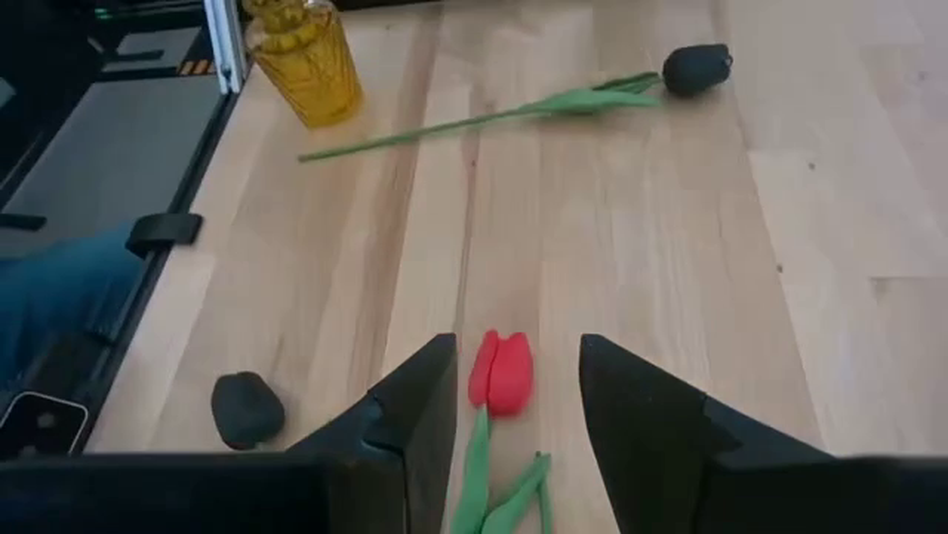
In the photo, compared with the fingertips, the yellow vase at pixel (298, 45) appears higher.
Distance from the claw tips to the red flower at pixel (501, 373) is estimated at 145 mm.
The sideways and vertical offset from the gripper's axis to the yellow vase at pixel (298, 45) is 141 mm left and 87 mm up.
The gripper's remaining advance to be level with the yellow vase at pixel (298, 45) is 286 mm.
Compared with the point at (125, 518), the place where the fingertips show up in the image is higher.
